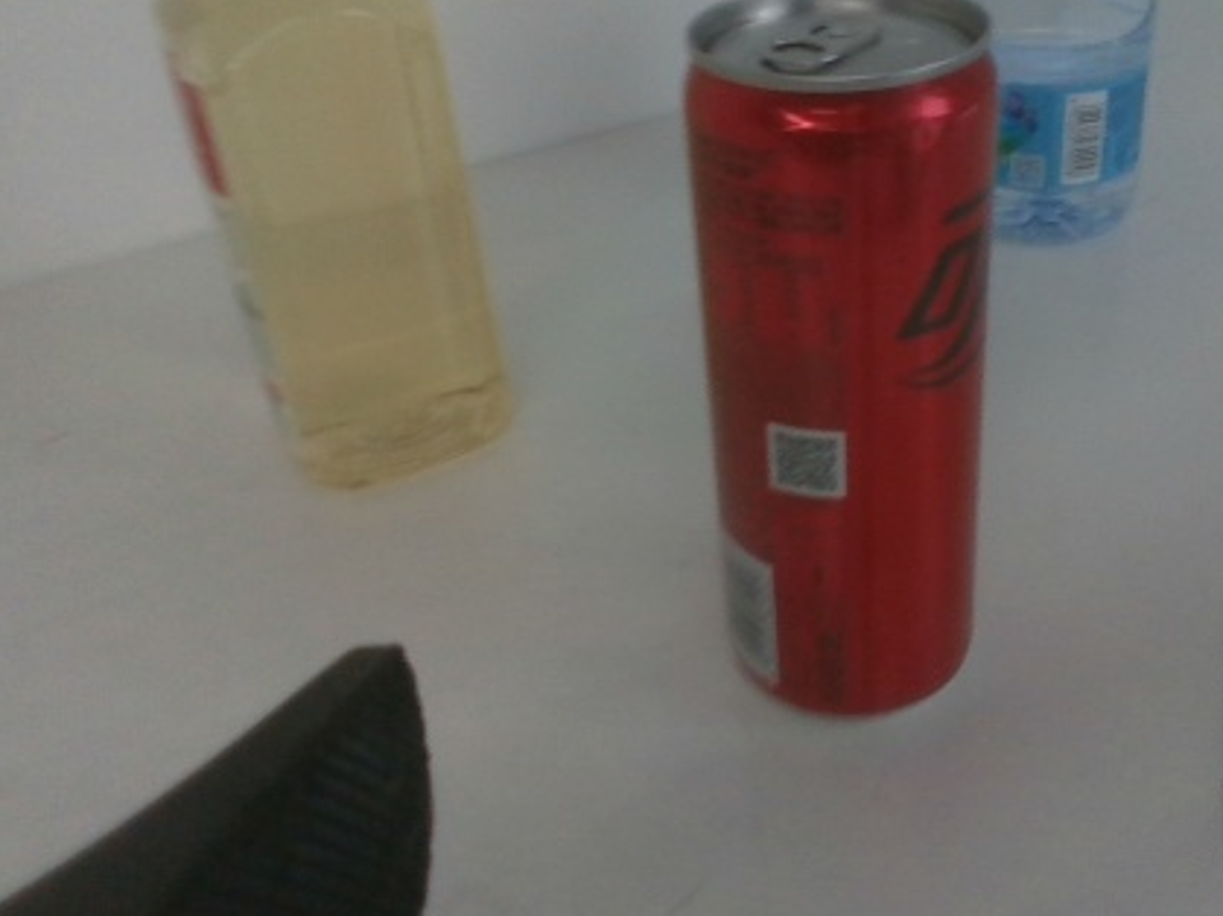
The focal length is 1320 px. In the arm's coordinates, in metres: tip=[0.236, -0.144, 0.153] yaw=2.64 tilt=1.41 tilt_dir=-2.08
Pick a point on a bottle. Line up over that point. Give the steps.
Bottle: at (296, 21)
Going straight down, the gripper lands: below the picture
Gap right in the picture ≈ -0.117 m
Gap up in the picture ≈ 0.224 m
Picture right, in the arm's axes = (cos(yaw), sin(yaw)) = (cos(2.64), sin(2.64)) = (-0.877, 0.481)
Picture up, in the arm's axes = (-sin(yaw), cos(yaw)) = (-0.481, -0.877)
Move = gap right × picture right + gap up × picture up = -0.117 × (-0.877, 0.481) + 0.224 × (-0.481, -0.877) = (-0.005, -0.253) m
Target = tip + move = (0.236, -0.144) + (-0.005, -0.253) = (0.231, -0.397) m
Distance to move = √((-0.005)² + (-0.253)²) = 0.253 m
Lined up before moving (within 0.02 m)? 0.253 ≥ 0.02, so no
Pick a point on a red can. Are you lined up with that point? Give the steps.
Red can: at (839, 80)
Going straight down, the gripper lands: below the picture
Gap right in the picture ≈ 0.005 m
Gap up in the picture ≈ 0.119 m
Picture right, in the arm's axes = (cos(yaw), sin(yaw)) = (cos(2.64), sin(2.64)) = (-0.877, 0.481)
Picture up, in the arm's axes = (-sin(yaw), cos(yaw)) = (-0.481, -0.877)
Move = gap right × picture right + gap up × picture up = 0.005 × (-0.877, 0.481) + 0.119 × (-0.481, -0.877) = (-0.062, -0.102) m
Target = tip + move = (0.236, -0.144) + (-0.062, -0.102) = (0.174, -0.246) m
Distance to move = √((-0.062)² + (-0.102)²) = 0.119 m
Lined up (within 0.02 m)? 0.119 ≥ 0.02, so no
